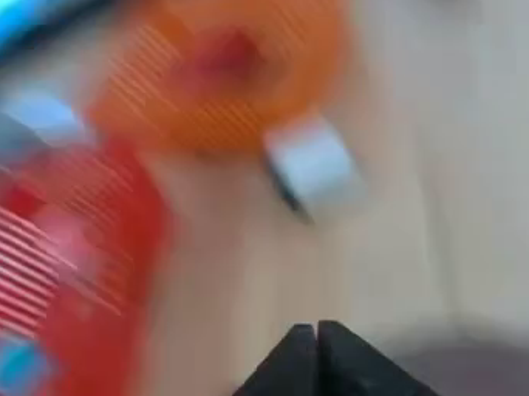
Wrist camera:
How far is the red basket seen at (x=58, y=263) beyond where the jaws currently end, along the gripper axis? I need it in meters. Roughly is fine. Around 0.15 meters forward.
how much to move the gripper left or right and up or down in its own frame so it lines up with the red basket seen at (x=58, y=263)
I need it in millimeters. Shift 126 millimeters left and 39 millimeters down.
